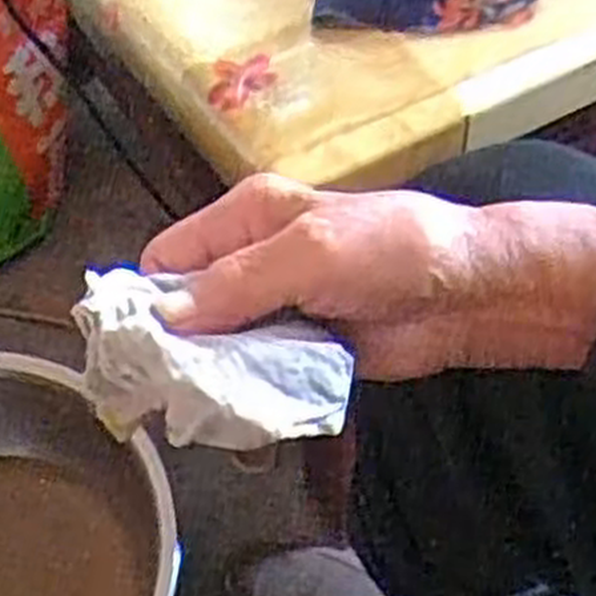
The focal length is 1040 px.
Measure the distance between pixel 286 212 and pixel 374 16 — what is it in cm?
21.6

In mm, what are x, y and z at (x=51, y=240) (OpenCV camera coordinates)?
(-261, -61, 1098)

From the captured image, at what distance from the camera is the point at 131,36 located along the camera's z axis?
619 millimetres

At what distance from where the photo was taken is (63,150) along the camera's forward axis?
111.4 centimetres

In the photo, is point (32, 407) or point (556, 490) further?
point (32, 407)

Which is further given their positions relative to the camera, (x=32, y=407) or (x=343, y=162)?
(x=32, y=407)

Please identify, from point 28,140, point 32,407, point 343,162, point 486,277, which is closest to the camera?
point 486,277

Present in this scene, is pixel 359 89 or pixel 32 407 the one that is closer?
pixel 359 89

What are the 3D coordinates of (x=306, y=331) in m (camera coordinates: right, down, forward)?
(0.003, 0.013, 0.397)

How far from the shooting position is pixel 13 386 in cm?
92.3

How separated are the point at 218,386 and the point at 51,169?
82.4 centimetres

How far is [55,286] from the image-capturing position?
1.08 m

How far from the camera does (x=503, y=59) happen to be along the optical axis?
56.1 cm

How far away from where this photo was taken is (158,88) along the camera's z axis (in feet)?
2.00

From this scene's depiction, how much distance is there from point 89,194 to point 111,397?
0.79 metres

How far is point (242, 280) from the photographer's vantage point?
386 mm

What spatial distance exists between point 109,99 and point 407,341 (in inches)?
29.36

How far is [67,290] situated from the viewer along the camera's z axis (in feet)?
3.56

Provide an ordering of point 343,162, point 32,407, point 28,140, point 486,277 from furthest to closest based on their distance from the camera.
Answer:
point 28,140 > point 32,407 > point 343,162 > point 486,277

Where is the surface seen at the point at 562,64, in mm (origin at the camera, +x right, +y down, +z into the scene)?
(140, -124, 554)

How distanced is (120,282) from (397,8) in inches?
10.63

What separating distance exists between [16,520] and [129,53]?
1.678ft

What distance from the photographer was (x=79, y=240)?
1104mm
